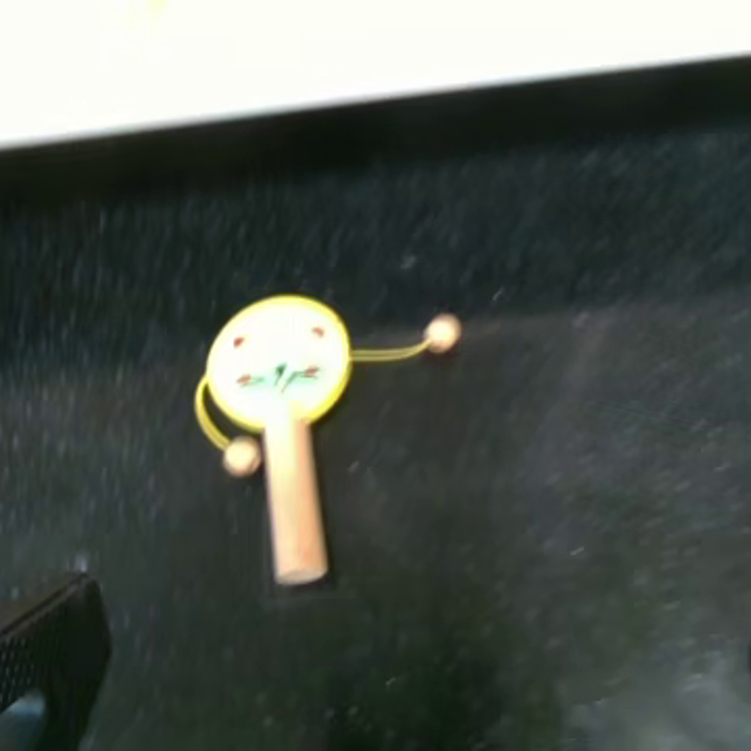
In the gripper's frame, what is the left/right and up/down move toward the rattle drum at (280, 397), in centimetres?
5.5cm to the left, 4.4cm down
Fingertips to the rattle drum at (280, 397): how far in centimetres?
15.1cm
